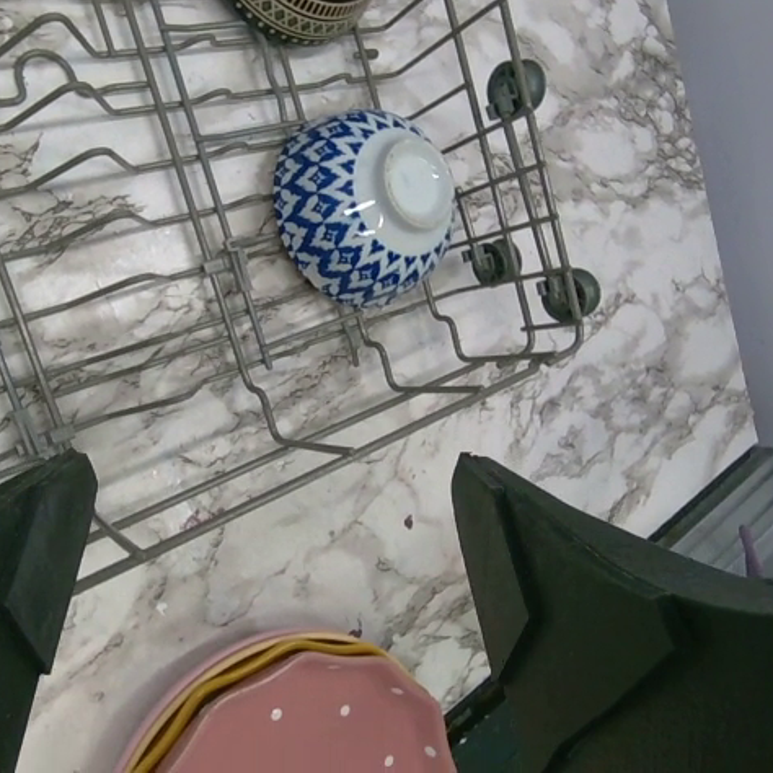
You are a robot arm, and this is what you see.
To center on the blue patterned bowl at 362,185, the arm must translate right.
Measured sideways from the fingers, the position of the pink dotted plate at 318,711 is 0.016 meters to the right.
